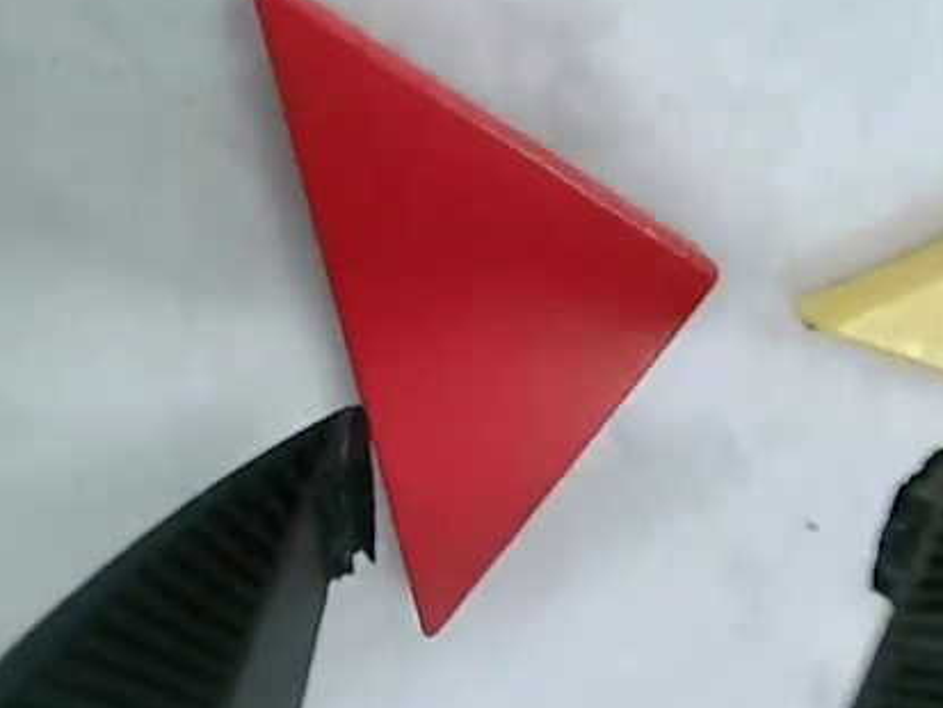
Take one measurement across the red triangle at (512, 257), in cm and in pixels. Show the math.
Real size ≈ 4.2 cm
Edge pixels: (336, 305), (653, 219)
Apparent size = √((653 - 336)² + (305 - 219)²) = 328 px
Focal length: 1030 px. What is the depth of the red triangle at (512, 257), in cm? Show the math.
Depth = focal length · real size / apparent size = 1030 · 4.2 / 328 = 13.2 cm
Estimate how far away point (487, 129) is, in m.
0.127
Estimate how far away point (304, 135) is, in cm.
12.7
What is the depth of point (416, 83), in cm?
12.5
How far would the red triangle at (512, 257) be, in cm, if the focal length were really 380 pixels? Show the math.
Depth = focal length · real size / apparent size = 380 · 4.2 / 328 = 4.9 cm
